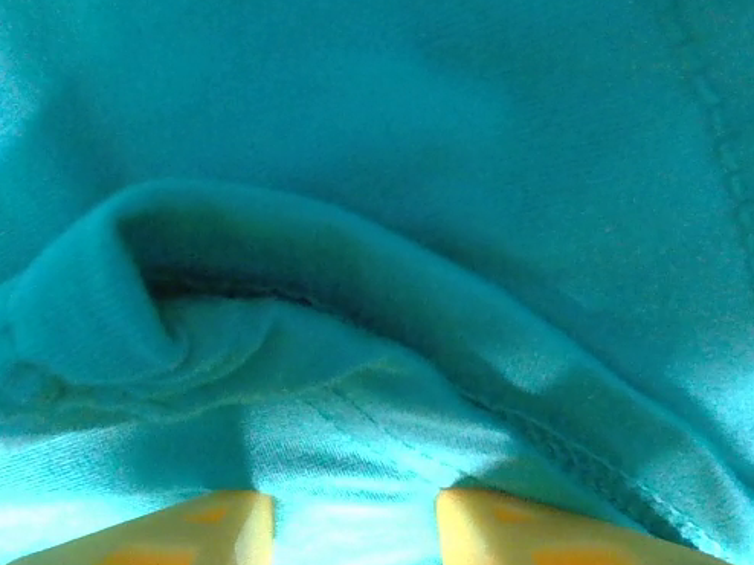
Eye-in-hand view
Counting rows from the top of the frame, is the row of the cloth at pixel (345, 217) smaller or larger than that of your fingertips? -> smaller
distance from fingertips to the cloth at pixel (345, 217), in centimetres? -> 5.0 centimetres
